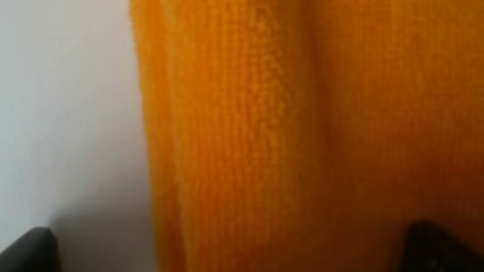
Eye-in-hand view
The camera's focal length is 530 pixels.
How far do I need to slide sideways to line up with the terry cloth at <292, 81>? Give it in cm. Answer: Right 1.2 cm.
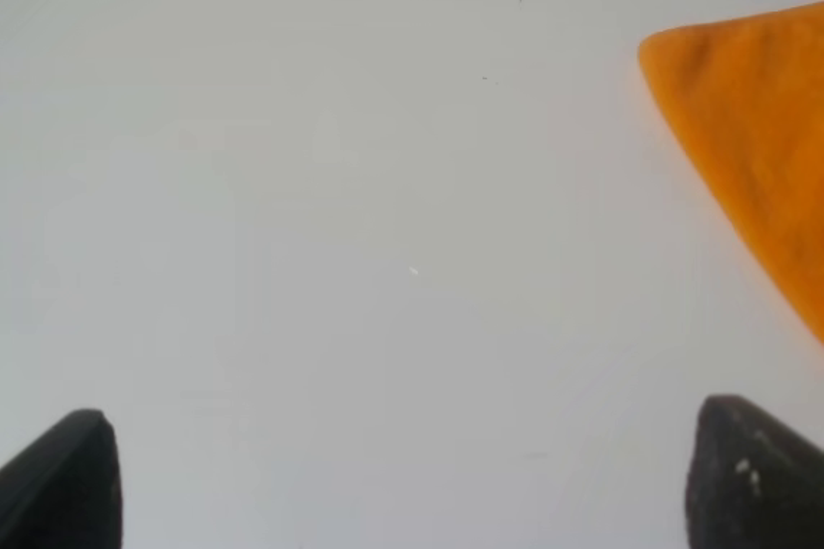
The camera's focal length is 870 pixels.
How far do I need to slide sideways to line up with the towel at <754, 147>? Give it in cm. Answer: Right 20.3 cm.
